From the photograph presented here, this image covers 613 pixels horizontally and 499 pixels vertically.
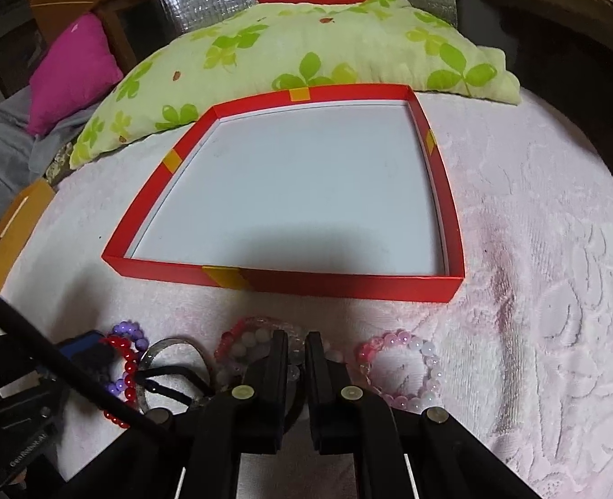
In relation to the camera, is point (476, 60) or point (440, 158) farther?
point (476, 60)

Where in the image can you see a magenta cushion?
[70, 74]

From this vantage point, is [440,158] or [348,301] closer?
[348,301]

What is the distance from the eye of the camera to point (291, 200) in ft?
0.729

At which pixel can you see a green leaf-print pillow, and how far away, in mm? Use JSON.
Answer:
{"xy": [311, 50], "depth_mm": 318}

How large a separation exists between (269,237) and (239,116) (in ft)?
0.773

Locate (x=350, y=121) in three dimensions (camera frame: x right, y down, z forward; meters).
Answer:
(0.050, -0.142, 0.285)

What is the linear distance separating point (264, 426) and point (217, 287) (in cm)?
13.4

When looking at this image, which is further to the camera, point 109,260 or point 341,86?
point 341,86

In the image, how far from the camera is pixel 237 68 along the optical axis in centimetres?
34.8

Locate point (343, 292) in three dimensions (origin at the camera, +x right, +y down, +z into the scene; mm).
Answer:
(22, 25, 161)

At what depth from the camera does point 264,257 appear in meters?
0.194

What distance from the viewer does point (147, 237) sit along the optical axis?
234mm

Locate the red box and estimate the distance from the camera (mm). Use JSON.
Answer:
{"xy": [332, 283], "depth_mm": 154}

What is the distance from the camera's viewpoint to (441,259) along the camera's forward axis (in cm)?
16.9

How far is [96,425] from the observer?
0.449 feet

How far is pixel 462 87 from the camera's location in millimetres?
301

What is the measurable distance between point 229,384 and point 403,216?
6.37 inches

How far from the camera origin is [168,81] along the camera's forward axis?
1.208ft

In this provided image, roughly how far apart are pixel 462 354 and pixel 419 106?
9.32 inches
